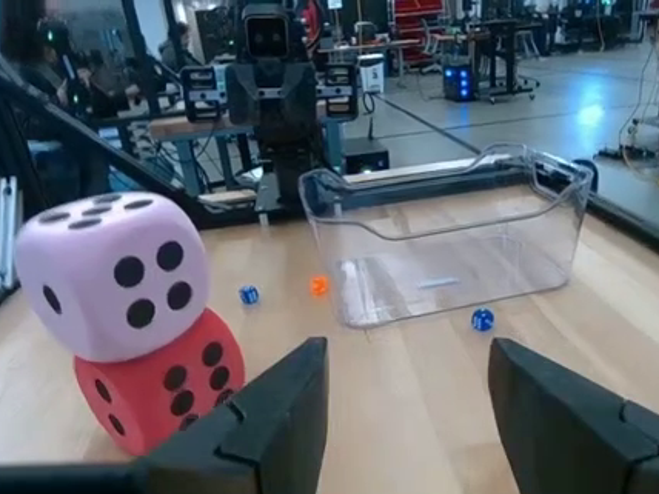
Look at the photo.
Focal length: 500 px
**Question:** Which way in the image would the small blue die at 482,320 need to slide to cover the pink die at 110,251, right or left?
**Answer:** left

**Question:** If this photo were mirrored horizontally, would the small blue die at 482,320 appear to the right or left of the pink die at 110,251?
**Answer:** left

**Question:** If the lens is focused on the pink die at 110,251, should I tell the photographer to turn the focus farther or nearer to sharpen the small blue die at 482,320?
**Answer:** farther

